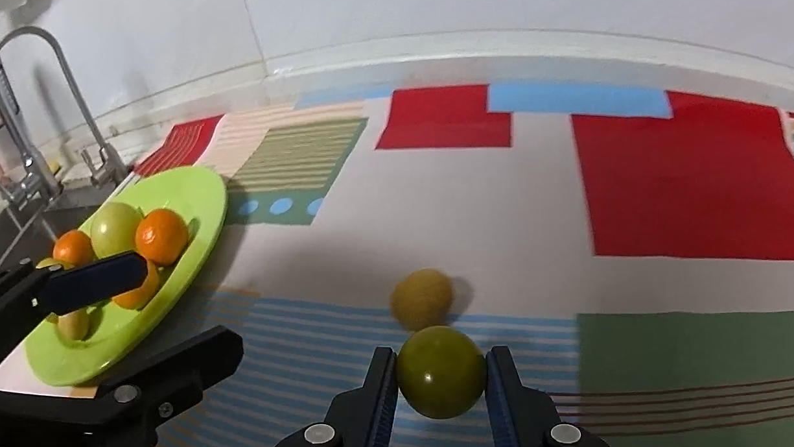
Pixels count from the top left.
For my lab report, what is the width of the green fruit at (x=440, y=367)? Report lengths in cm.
~2.7 cm
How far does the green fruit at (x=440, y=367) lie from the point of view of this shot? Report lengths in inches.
~4.2 in
